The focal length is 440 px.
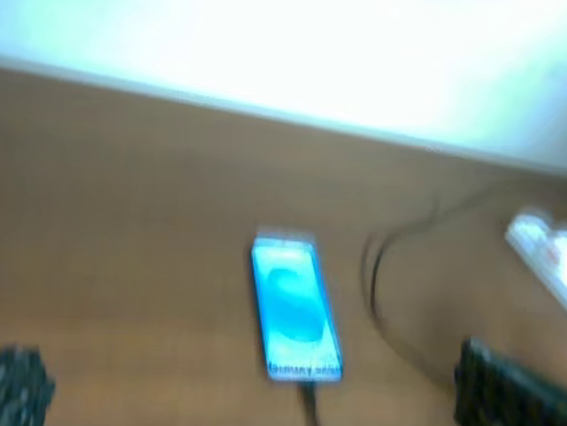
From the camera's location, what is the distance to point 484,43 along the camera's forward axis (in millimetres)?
717

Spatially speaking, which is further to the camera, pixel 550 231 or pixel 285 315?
pixel 550 231

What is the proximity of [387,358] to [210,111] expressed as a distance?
0.430m

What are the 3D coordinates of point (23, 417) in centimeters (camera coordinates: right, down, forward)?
(-5.2, 4.1, 8.2)

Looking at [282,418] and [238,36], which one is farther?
[238,36]

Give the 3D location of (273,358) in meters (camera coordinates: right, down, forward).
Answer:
(-0.010, 0.130, 0.387)

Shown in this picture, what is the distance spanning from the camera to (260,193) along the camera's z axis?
558 millimetres

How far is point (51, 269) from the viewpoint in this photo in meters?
0.381

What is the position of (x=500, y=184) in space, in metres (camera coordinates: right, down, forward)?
(0.388, -0.051, 0.802)

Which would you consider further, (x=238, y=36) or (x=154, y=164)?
(x=238, y=36)

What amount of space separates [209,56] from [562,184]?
73.4 centimetres

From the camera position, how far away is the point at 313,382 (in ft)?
1.280

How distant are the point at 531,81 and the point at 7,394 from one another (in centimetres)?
89.7

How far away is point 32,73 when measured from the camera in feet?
1.916

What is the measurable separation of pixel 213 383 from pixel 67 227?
21.3cm

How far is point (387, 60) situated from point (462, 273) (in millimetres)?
353

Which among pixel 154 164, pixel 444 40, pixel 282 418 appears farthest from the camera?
pixel 444 40

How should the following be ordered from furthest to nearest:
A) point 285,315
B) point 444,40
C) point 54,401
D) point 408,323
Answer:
point 444,40, point 408,323, point 285,315, point 54,401

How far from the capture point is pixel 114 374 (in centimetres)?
33.4

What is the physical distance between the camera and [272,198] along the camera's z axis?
0.559m

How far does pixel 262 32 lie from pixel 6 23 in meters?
0.351

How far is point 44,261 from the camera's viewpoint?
0.384 m

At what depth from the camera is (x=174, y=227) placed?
18.47 inches
